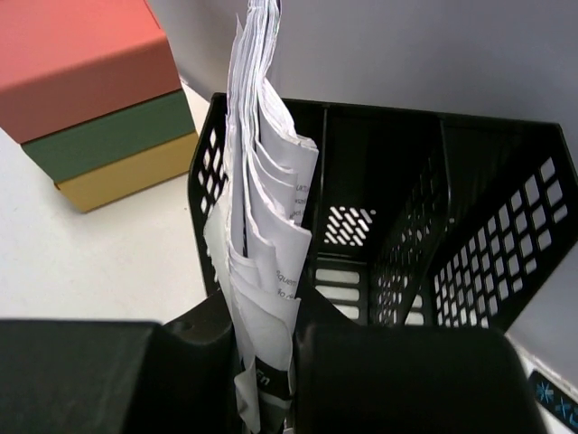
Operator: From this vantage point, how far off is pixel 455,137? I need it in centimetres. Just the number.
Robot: 26.0
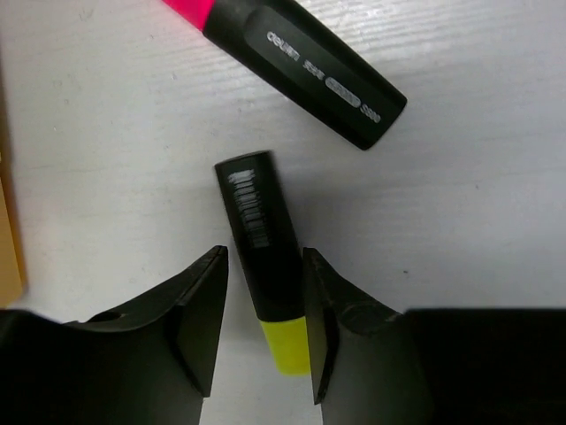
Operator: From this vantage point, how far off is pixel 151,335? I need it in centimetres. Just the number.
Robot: 6.3
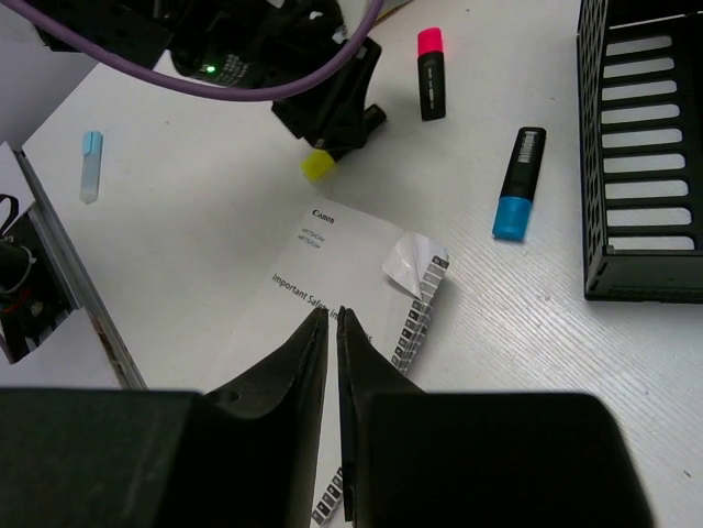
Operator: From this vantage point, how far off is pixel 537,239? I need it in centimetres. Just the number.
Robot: 35.7
